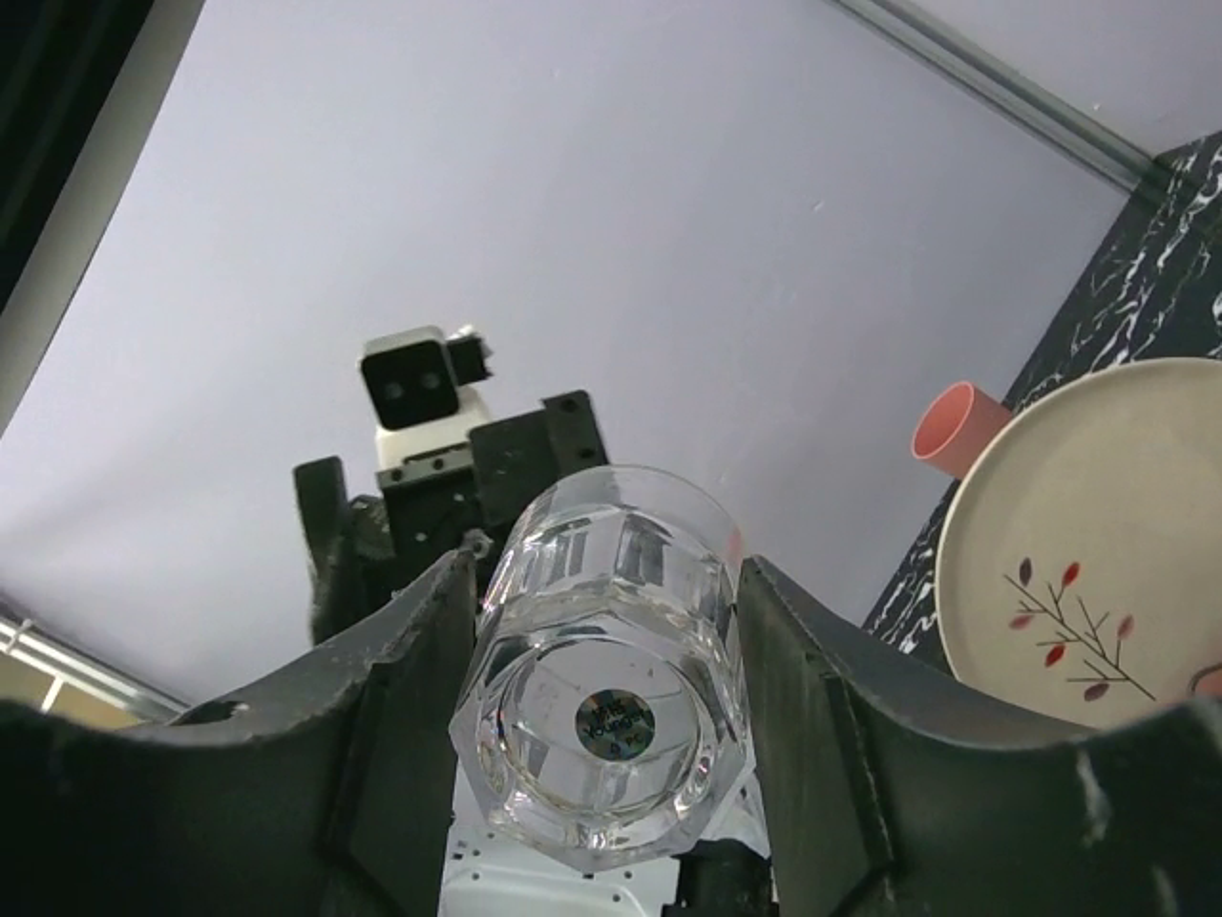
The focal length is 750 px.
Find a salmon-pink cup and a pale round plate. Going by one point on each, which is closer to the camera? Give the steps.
Salmon-pink cup: at (965, 419), depth ≈ 62.4 cm
Pale round plate: at (1079, 553), depth ≈ 35.0 cm
Depths: 35.0 < 62.4
Closer to the camera: pale round plate
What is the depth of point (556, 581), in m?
0.134
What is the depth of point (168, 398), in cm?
80.8
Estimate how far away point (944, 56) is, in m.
0.751
